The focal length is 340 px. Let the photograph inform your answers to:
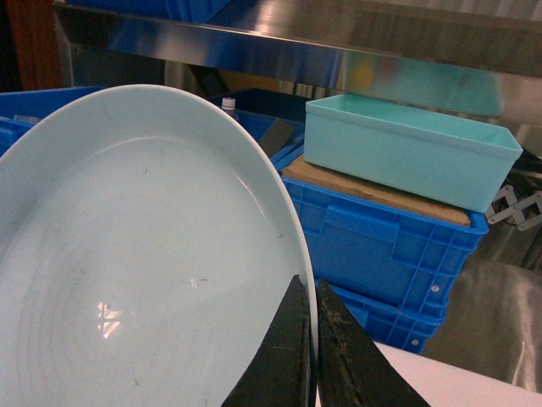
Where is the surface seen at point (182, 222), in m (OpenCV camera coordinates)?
(-0.036, 0.005, 0.130)

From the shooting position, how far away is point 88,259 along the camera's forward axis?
14.3cm

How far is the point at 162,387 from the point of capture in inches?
4.46

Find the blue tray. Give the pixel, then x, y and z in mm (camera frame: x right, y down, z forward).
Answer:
(373,242), at (143, 46, 499)

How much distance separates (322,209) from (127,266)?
1.289ft

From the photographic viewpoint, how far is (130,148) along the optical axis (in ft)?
0.468

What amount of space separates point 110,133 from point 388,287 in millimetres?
474

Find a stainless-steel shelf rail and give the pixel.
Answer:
[296,43]

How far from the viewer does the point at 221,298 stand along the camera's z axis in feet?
0.384

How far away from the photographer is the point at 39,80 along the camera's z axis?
1007 millimetres

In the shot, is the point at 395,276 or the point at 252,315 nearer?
the point at 252,315

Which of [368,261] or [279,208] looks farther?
[368,261]

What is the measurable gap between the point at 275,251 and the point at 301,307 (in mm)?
31

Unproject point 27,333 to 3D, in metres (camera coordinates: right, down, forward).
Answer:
(-0.100, 0.050, 0.137)

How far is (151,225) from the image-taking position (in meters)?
0.135

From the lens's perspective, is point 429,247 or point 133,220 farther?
point 429,247

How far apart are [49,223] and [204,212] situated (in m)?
0.078

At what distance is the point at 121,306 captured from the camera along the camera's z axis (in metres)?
0.133

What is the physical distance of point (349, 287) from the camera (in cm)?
54.5
